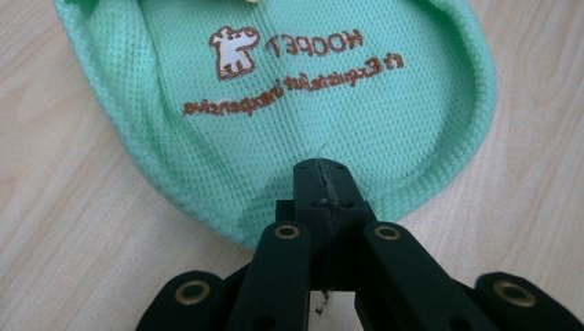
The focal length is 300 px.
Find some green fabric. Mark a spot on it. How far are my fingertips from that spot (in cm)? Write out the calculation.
Where the fingertips would meet: pixel (319, 182), depth: about 11.2 cm
Green fabric: pixel (398, 122), depth: about 10.4 cm
Forward = object depth - fingertip depth = 10.4 - 11.2 = -0.8 cm
Right of the fingertips: about 2.7 cm
Down from the fingertips: about -2.2 cm
Distance = sqrt(forward^2 + right^2 + down^2) = sqrt((-0.8)^2 + 2.7^2 + (-2.2)^2) = 3.6 cm
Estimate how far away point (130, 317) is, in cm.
9.8
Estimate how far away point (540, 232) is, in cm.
11.8
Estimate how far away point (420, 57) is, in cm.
11.6
